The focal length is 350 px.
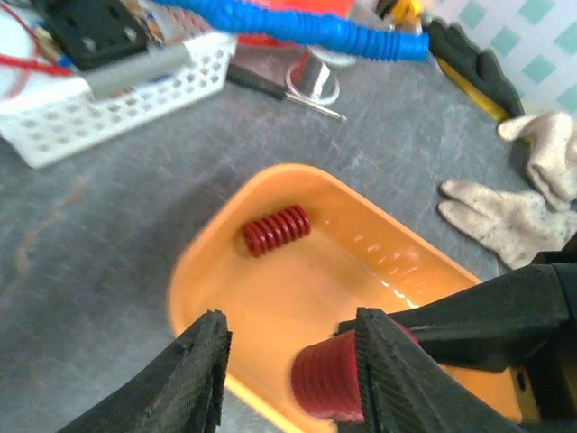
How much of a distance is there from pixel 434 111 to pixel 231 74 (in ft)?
0.88

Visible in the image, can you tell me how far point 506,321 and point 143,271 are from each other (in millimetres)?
246

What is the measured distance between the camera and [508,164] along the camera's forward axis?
0.45m

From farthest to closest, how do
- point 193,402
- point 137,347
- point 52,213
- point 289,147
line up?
point 289,147 > point 52,213 > point 137,347 > point 193,402

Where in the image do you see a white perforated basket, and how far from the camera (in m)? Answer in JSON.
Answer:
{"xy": [127, 108], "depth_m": 0.300}

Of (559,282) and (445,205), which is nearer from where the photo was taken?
(559,282)

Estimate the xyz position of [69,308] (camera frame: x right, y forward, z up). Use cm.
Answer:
(-16.1, 25.0, -6.4)

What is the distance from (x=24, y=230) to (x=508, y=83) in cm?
59.3

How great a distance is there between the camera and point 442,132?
1.463 ft

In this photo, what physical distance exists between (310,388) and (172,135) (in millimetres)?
282

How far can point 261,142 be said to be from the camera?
1.188 ft

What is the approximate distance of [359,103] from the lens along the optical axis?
1.406 ft

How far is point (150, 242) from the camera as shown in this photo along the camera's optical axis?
0.29 m

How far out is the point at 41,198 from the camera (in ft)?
0.92

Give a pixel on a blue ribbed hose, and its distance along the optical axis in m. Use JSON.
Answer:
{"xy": [297, 22], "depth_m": 0.298}

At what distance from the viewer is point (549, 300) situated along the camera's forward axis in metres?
0.11

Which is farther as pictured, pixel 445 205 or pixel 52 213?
pixel 445 205

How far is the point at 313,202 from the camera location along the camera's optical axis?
0.30 meters

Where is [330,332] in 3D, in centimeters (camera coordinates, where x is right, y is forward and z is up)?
(3.0, 29.1, -9.3)
